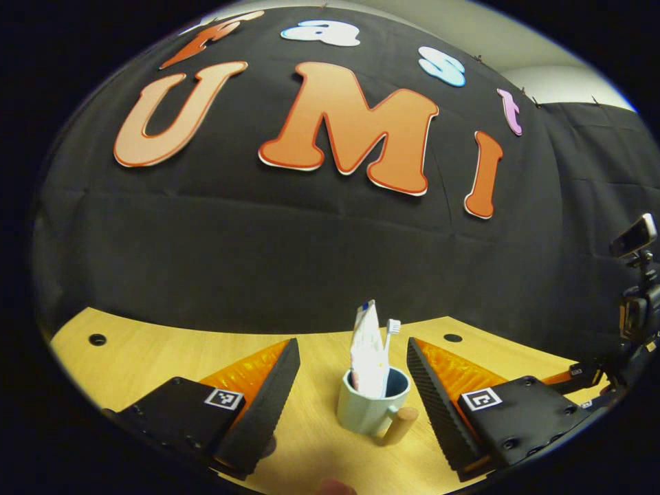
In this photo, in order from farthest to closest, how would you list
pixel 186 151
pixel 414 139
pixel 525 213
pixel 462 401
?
pixel 525 213
pixel 414 139
pixel 186 151
pixel 462 401

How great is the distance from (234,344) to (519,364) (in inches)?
27.76

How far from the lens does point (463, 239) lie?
57.3 cm

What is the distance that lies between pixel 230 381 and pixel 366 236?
436 mm

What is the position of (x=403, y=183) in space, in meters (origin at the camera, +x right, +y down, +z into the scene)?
(0.168, -0.169, 0.469)

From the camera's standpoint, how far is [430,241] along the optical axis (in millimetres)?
537

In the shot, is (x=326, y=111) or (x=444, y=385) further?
(x=326, y=111)

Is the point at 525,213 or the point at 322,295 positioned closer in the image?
the point at 322,295

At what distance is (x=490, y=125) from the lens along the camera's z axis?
1.705ft

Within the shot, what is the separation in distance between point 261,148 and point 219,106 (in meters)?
0.16

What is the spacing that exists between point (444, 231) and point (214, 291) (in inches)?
23.39

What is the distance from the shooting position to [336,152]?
1.354ft

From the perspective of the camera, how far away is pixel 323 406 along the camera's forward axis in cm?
26.1

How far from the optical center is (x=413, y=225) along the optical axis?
1.665 ft

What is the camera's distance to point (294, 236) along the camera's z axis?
443 millimetres

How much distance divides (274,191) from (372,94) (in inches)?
13.95

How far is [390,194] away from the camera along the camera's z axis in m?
0.47

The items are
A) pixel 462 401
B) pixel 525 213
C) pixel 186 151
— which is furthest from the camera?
pixel 525 213

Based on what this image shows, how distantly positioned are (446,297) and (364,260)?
0.34m

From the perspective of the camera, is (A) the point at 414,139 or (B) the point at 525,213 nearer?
(A) the point at 414,139

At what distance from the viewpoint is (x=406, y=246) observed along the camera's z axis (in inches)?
20.27

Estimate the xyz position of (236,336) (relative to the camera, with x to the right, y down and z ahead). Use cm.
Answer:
(-22.1, 22.9, 43.9)

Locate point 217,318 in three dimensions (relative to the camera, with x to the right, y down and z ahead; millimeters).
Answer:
(-255, 176, 422)
